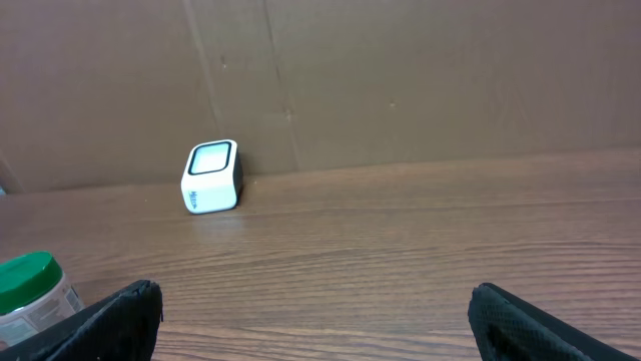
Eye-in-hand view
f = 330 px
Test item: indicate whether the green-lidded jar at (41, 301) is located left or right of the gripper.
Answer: left
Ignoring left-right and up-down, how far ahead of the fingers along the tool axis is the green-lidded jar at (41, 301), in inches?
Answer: 6.5 inches
